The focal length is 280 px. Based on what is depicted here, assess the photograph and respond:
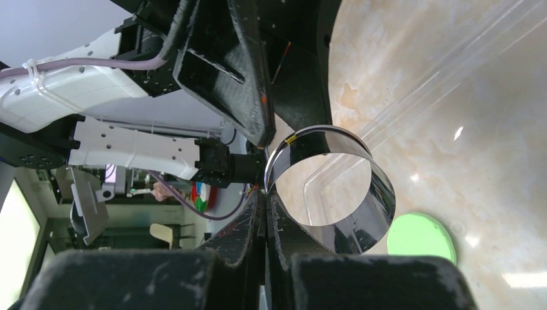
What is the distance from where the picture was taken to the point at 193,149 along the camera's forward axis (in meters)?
0.513

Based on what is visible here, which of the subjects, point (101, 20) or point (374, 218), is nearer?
point (374, 218)

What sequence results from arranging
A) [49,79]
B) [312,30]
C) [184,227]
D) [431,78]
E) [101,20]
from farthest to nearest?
[184,227]
[101,20]
[49,79]
[431,78]
[312,30]

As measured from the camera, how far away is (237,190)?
2.443 feet

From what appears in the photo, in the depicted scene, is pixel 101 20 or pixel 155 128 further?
pixel 155 128

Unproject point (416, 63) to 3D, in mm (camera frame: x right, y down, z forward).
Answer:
(138, -90, 268)

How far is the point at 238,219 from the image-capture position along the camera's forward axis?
10.2 centimetres

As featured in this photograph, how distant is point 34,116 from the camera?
12.73 inches

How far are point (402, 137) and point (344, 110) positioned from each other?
4.06 inches

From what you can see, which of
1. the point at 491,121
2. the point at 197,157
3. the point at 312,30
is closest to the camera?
the point at 312,30

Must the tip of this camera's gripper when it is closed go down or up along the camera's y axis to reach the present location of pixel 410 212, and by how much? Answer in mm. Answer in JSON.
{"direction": "down", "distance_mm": 32}

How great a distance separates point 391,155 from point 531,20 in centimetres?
14.6

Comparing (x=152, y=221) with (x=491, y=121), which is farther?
(x=152, y=221)

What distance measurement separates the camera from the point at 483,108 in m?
0.211

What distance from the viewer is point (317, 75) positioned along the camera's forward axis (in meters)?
0.178

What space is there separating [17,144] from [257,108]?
0.368 meters

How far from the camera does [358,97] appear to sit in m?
0.340

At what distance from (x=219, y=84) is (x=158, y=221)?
5961mm

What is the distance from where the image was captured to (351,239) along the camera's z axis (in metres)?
0.159

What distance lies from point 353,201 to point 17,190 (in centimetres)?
519.5

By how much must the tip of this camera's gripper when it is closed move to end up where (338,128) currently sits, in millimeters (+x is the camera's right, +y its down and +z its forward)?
(40, -36, 5)

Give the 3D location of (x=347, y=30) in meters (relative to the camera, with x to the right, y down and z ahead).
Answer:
(0.098, -0.168, 0.371)

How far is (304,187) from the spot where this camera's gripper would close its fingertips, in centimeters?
29.9

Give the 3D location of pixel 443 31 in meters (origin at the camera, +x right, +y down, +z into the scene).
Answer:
(0.151, -0.111, 0.245)

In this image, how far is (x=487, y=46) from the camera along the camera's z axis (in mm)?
211

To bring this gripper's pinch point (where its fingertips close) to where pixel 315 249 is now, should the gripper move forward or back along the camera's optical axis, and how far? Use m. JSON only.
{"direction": "back", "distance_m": 0.074}

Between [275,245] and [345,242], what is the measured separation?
0.305 ft
